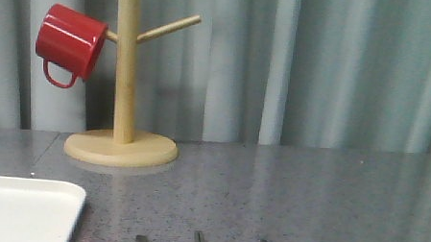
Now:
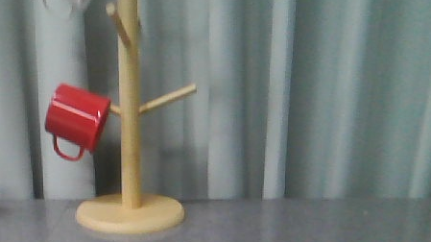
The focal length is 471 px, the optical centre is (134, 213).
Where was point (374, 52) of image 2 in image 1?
out of view
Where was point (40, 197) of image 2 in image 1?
[27, 127]
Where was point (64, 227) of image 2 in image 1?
[51, 157]
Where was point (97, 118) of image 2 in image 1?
[92, 43]
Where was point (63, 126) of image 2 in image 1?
[56, 49]
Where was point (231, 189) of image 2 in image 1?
[227, 132]
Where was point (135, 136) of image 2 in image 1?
[131, 65]
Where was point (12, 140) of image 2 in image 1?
[1, 65]
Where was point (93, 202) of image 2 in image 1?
[83, 134]
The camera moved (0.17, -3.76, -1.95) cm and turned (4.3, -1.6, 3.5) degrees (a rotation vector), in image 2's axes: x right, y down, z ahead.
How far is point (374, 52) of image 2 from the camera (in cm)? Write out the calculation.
Match in image 1: out of view, so can't triangulate
Depth by eye ≈ 66.1 cm
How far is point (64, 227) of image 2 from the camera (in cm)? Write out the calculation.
Match in image 1: (51, 157)
Lens distortion: small
With the camera's turn undone = (51, 157) rotated by (-4.3, 1.6, -3.5) degrees = (63, 197)
Disparity in y = 197 - 227 = -30 px
Pixels from centre = 197 - 213 = -16 px
Depth = (focal length · move down - pixels from centre · move ahead) / disparity = (471 · (-3.76) - (-16) · (-1.95)) / (-30) = (-1770.96 - 31.2) / (-30) = -1802.16 / (-30) = 60.1 cm
